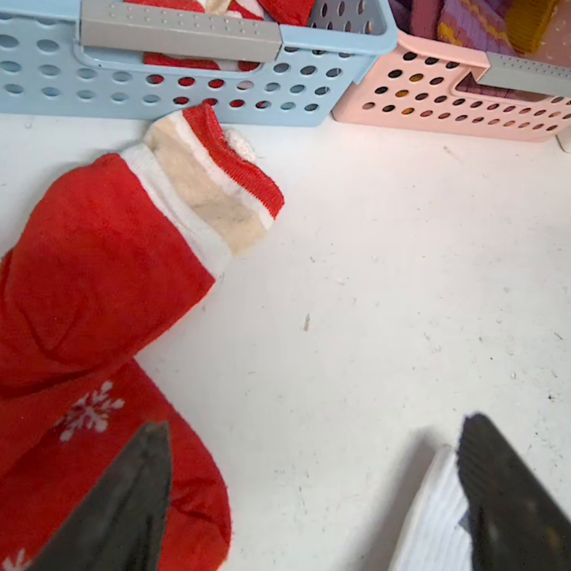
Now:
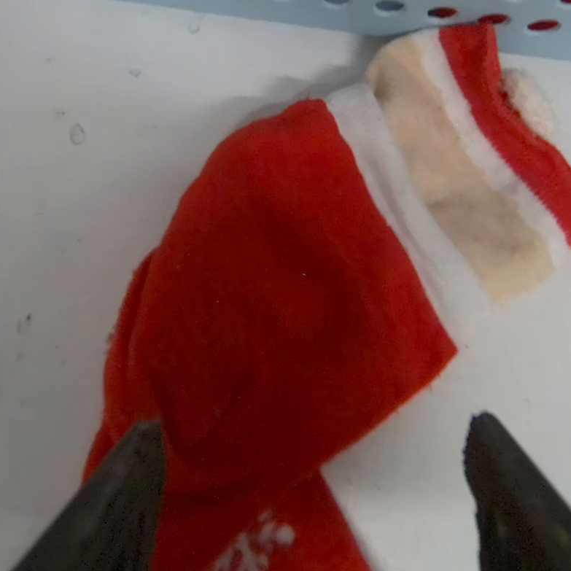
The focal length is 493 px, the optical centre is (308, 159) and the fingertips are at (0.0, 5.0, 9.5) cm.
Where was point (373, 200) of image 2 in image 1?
[154, 204]
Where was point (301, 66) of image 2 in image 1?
[103, 141]
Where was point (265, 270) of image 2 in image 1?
[89, 247]
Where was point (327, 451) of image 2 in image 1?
[137, 346]
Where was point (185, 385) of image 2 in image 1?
[43, 316]
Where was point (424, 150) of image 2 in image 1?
[183, 176]
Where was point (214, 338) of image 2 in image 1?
[59, 289]
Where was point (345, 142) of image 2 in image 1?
[134, 174]
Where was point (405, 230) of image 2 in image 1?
[176, 217]
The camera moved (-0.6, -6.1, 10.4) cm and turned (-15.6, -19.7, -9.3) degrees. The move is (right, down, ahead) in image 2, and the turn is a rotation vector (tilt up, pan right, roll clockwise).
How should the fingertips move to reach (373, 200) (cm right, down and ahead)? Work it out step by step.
Same point in image 1: (154, 204)
Lens distortion: small
With the camera's turn undone = (154, 204) rotated by (15.6, 19.7, 9.3) degrees = (333, 58)
Shift in y = 58 - 200 = -142 px
Pixels from centre = 58 - 159 = -101 px
Depth = (focal length × move down - pixels from centre × move ahead) / shift = (493 × (-6.1) - (-101) × 10.4) / (-142) = (-3007.3 - (-1050.4)) / (-142) = -1956.9 / (-142) = 13.8 cm
Right of the camera = (x - centre x) × depth / focal length = (373 - 308) × 13.8 / 493 = 1.8 cm
Down from the camera = (y - centre y) × depth / focal length = (200 - 159) × 13.8 / 493 = 1.1 cm
Offset = (right, down, depth) - fingertips = (1.8, 1.1, 13.8) - (0.0, 5.0, 9.5) = (1.8, -3.9, 4.3) cm
Would closing now pinch that exact spot? no
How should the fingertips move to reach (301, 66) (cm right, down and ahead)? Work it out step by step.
Same point in image 1: (103, 141)
Lens distortion: small
With the camera's turn undone = (103, 141) rotated by (15.6, 19.7, 9.3) degrees = (294, -11)
Shift in y = -11 - 66 = -77 px
Pixels from centre = -11 - 159 = -170 px
Depth = (focal length × move down - pixels from centre × move ahead) / shift = (493 × (-6.1) - (-170) × 10.4) / (-77) = (-3007.3 - (-1768)) / (-77) = -1239.3 / (-77) = 16.1 cm
Right of the camera ≈ -0.2 cm
Down from the camera ≈ -2.8 cm
Offset = (right, down, depth) - fingertips = (-0.2, -2.8, 16.1) - (0.0, 5.0, 9.5) = (-0.2, -7.8, 6.6) cm
Would closing now pinch that exact spot? no
